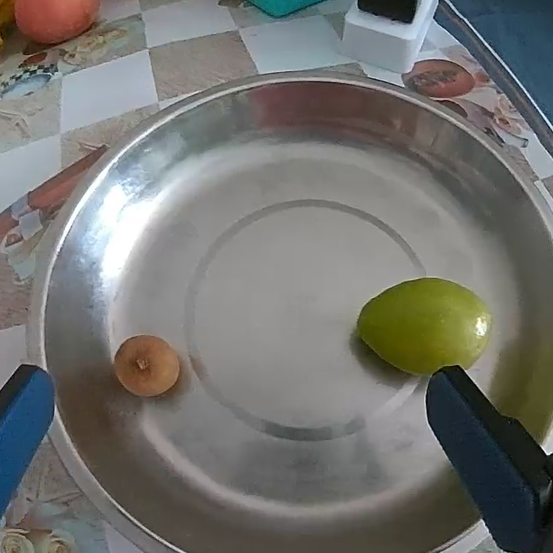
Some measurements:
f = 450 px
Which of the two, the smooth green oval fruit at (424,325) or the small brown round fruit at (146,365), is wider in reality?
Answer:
the smooth green oval fruit
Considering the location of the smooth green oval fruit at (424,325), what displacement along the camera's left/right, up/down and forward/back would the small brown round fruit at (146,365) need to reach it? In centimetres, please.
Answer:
right by 10 cm / up by 2 cm / back by 2 cm
